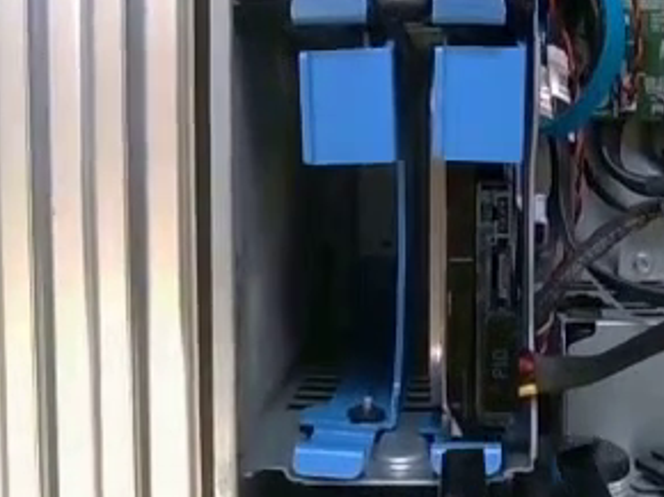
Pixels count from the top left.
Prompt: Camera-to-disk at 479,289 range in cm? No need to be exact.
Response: approximately 21 centimetres

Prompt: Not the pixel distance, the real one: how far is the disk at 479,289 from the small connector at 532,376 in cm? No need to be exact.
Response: approximately 2 centimetres

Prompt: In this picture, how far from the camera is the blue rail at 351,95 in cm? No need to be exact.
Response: approximately 21 centimetres

